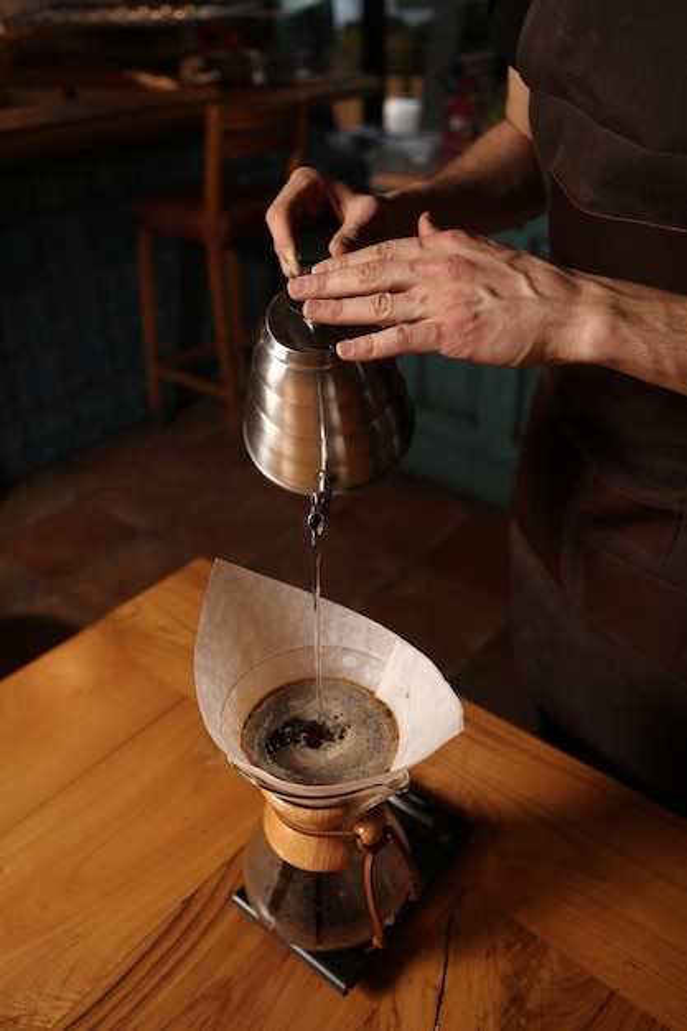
does the camera sit more than 40 centimeters from the glass carafe seen at column 322, row 829
Yep.

What's the depth of the black scale in this frame, in cm? Reply in plain English.
It's 85.4 centimeters away.

Taking the leather cord tie seen at column 371, row 845 as the closer one, how much farther is the point at column 658, row 514, in cm? Reply in plain English.
About 22.2 centimeters.

Camera distance of the stainless steel kettle, in cm? Reply in plain English.
79.8 centimeters, roughly.

What's the camera's distance to the point at column 631, row 89, in cm? Reply in plain English.
Looks like 85.5 centimeters.

